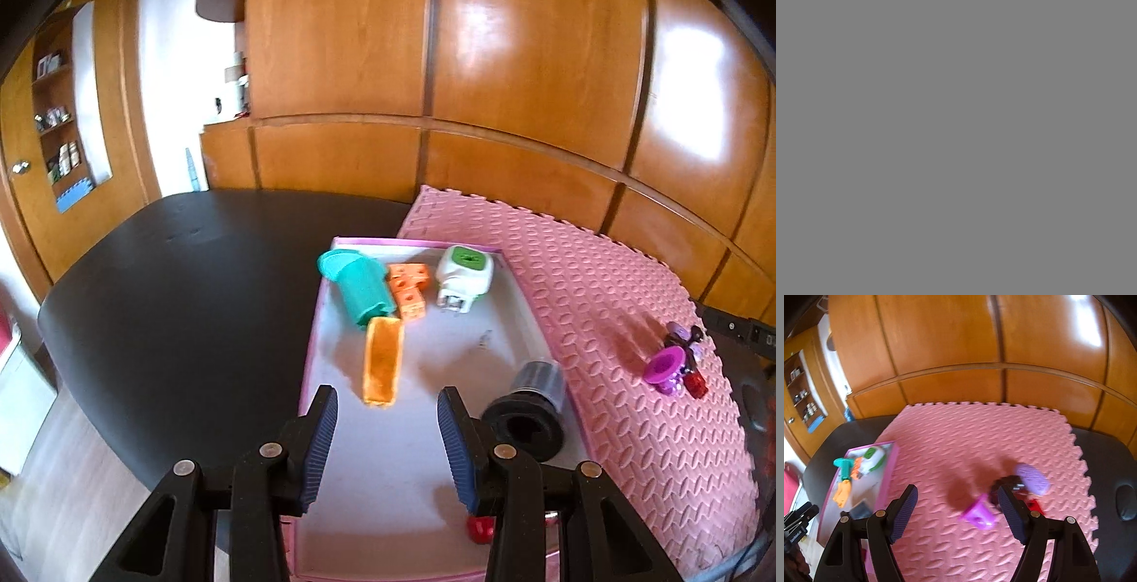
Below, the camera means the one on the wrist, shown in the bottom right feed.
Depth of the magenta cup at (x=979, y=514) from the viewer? 165 millimeters
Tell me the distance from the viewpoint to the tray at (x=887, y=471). 257 millimeters
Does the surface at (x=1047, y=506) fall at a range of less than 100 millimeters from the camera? no
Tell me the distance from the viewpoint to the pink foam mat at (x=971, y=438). 321 millimeters
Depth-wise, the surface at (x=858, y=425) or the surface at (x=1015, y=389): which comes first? the surface at (x=1015, y=389)
